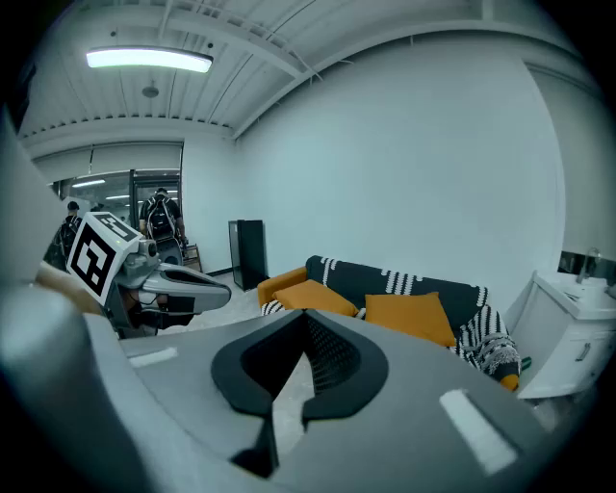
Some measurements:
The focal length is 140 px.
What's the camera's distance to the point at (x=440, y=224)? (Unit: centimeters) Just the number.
79.4
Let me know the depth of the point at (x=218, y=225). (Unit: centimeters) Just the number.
234.6
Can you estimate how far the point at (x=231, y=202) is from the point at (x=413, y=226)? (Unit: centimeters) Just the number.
272.8
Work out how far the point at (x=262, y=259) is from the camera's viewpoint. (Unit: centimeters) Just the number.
220.1
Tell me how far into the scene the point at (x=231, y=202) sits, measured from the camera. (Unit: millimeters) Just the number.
2429
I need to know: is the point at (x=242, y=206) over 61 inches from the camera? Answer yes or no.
yes
